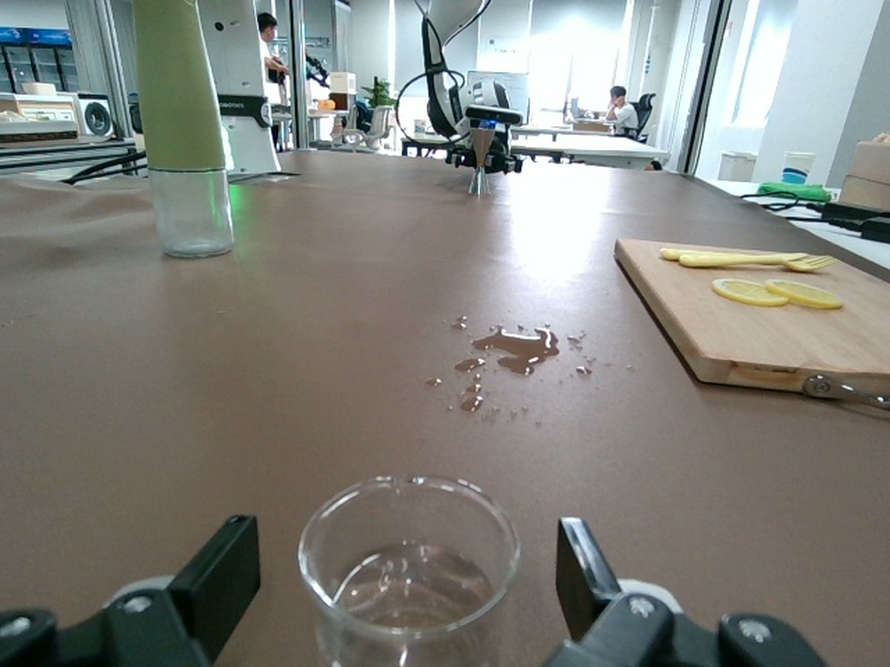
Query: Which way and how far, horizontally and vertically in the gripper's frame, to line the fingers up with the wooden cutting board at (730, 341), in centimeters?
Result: right by 19.5 and up by 3.5
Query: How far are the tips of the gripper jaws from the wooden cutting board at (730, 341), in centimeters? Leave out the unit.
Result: 27.1
